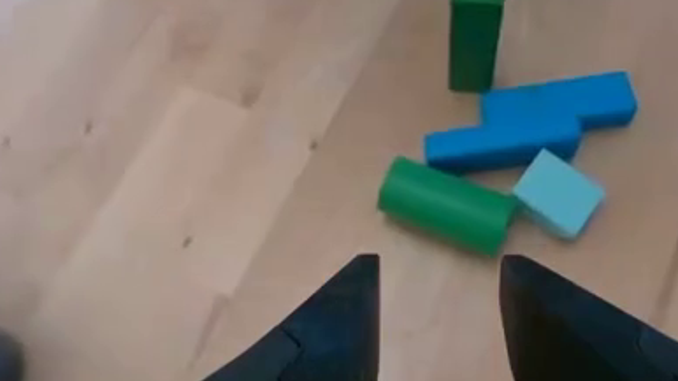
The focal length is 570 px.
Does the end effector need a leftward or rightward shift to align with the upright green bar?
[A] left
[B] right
B
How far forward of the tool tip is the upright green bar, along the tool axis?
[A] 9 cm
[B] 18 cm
B
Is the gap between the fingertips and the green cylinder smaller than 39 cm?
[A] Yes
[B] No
A
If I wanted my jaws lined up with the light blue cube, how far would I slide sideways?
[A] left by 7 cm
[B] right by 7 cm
B
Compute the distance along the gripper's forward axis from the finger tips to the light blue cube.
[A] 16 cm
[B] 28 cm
A
